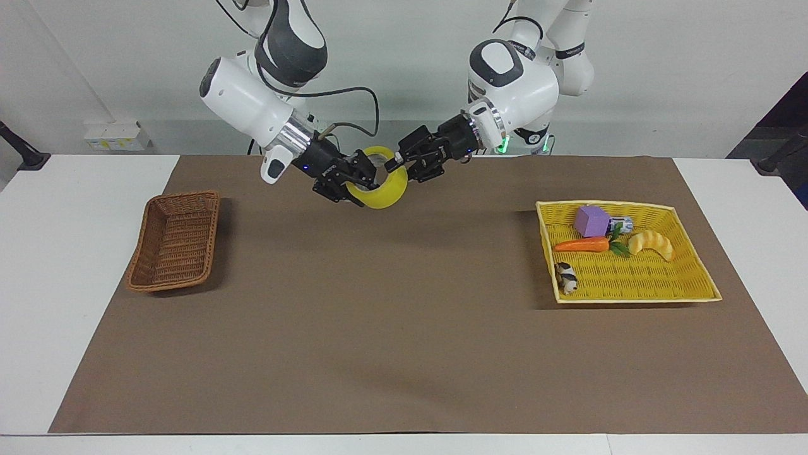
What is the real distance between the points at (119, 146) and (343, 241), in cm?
156.7
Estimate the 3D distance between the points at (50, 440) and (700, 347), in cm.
139.4
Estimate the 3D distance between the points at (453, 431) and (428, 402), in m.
0.071
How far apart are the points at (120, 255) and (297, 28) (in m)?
0.807
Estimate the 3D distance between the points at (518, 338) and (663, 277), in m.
0.425
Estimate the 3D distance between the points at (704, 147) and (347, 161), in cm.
223.0
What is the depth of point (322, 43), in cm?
62.7
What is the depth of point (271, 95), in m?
0.619
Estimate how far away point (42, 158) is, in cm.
120.9
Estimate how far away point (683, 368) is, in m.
0.863
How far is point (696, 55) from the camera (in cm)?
166.5
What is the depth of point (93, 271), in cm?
98.6
